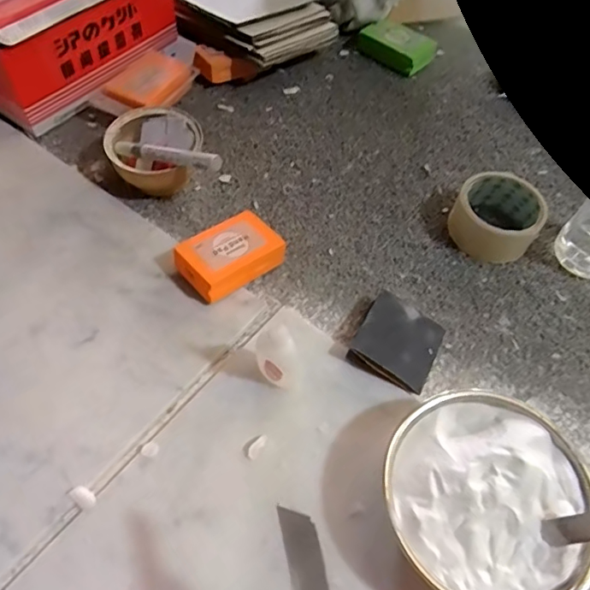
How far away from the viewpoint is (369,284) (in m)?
0.522

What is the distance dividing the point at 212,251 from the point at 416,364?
21.4 centimetres

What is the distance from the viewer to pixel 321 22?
2.254 ft

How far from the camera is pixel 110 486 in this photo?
0.393 metres

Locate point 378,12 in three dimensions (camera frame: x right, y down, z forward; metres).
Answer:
(0.119, -0.404, 0.735)

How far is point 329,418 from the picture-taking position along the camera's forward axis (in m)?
0.431

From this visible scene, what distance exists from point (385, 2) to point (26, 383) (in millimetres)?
674

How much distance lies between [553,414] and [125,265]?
42.1 cm

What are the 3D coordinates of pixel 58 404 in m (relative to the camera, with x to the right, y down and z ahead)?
(-0.197, 0.091, 0.429)

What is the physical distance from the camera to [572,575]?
33.5 centimetres

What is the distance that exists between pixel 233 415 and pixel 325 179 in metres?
0.303

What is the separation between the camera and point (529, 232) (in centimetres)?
52.3

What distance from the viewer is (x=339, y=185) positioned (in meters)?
0.597

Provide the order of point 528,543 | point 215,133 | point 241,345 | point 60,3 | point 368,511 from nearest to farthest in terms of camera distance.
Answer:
1. point 528,543
2. point 368,511
3. point 241,345
4. point 60,3
5. point 215,133

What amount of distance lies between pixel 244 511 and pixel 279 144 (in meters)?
0.422

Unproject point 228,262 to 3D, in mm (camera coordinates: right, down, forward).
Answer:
(-62, -30, 479)

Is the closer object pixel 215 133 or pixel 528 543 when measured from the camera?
pixel 528 543

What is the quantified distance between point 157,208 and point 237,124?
16.2 cm

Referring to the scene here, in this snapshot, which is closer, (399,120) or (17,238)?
(17,238)

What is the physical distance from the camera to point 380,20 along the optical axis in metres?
0.737

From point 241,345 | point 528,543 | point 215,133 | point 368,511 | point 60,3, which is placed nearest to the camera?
point 528,543

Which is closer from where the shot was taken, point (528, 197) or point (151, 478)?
point (151, 478)

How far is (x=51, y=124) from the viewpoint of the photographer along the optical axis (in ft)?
2.011
